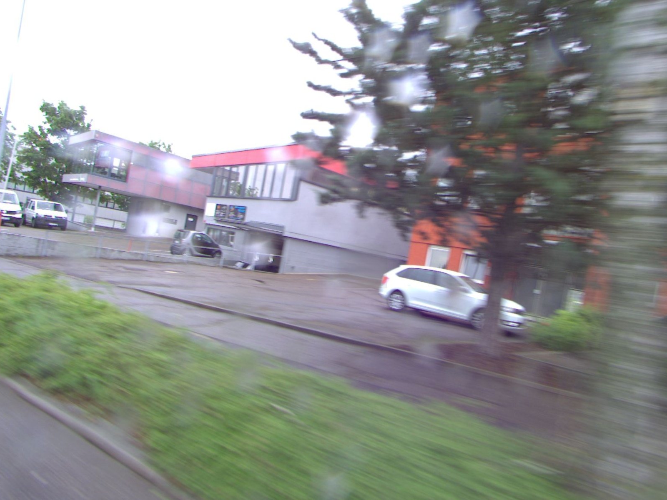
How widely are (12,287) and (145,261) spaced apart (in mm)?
10954

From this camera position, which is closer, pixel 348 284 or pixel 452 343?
pixel 452 343

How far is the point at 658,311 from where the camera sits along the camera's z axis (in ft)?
6.92

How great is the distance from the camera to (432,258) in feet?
65.6

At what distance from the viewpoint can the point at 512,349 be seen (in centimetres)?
781

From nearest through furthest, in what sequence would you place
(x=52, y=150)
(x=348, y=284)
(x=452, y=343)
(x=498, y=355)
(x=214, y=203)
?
(x=498, y=355), (x=452, y=343), (x=348, y=284), (x=214, y=203), (x=52, y=150)

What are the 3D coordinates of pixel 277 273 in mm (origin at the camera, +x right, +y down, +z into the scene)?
(-2771, 1157, 20781)

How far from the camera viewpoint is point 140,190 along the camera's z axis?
32502 millimetres

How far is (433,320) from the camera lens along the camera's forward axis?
11.4m

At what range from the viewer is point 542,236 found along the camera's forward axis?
565cm

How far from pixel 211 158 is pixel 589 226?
26111 millimetres

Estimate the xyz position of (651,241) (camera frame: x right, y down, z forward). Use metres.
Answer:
(1.74, -0.04, 2.18)

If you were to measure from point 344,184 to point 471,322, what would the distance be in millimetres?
6431

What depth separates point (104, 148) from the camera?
3252cm

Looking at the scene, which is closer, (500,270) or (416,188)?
(416,188)

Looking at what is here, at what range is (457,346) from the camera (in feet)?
23.0

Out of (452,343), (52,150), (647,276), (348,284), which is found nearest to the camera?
(647,276)

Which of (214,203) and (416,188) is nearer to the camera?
(416,188)

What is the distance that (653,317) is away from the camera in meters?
2.11

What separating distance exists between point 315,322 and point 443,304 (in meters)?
4.79

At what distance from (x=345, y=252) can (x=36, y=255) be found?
13.9 m

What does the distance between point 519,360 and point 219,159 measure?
80.3 feet

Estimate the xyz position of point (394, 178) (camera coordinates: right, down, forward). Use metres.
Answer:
(0.85, -0.96, 5.75)
